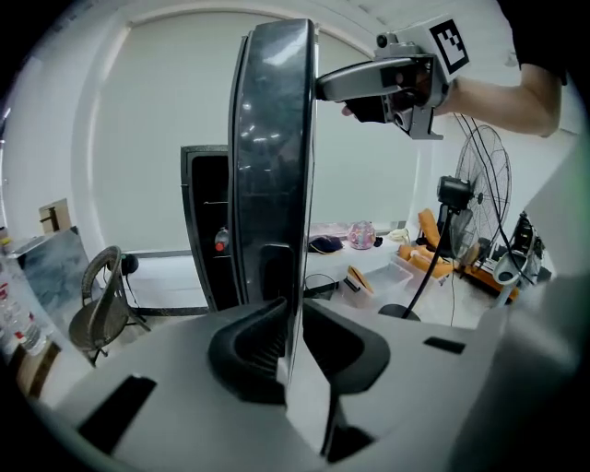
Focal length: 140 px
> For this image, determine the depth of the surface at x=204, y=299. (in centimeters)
Its depth is about 80.7 cm.
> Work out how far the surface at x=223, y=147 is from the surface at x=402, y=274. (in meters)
Around 1.560 m, point to point.
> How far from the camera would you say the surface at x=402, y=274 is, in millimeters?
Maybe 1094 mm.
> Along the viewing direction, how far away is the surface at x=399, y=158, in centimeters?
About 126.0 cm.
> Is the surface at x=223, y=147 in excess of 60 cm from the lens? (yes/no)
No.
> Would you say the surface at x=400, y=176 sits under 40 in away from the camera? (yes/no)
No.
